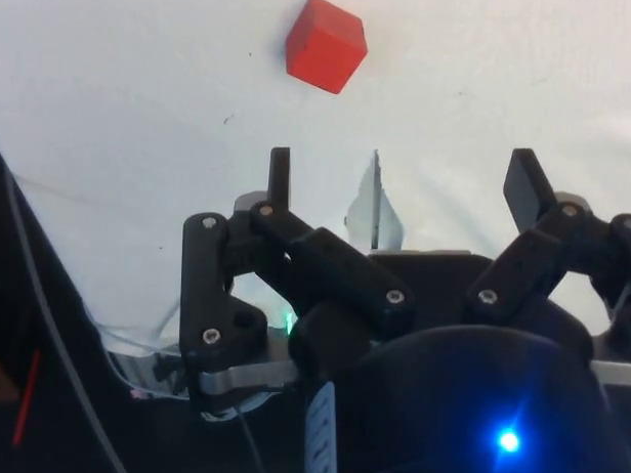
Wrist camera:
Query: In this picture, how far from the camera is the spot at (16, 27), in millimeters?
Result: Its depth is about 530 millimeters.
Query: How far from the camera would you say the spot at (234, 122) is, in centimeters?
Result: Approximately 61.3 centimeters.
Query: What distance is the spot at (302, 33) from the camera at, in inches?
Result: Approximately 20.0 inches.
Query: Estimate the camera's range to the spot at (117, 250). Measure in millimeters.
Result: 748 millimeters, roughly.
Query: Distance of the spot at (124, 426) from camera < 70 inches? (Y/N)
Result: Y.
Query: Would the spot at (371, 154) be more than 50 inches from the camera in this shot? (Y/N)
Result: N.
